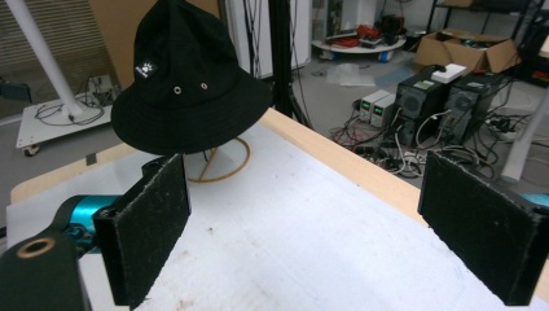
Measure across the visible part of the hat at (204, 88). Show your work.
Physical span ≈ 21.3 cm
Edges: (135, 66), (265, 108)
Span in the image = √((265 − 135)² + (108 − 66)²) = 137 px
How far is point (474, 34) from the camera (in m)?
2.41
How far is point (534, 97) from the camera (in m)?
2.04
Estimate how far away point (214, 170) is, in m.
0.56
